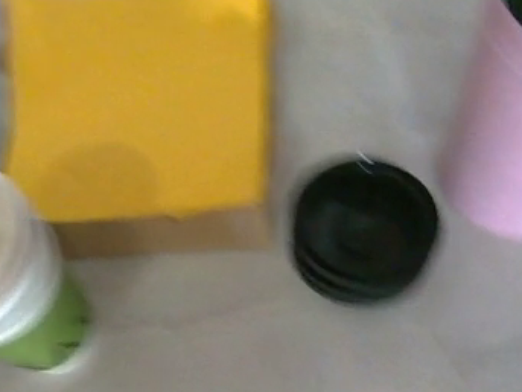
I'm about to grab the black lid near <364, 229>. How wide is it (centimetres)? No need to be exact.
9cm.
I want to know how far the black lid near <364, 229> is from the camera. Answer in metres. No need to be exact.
0.37m.
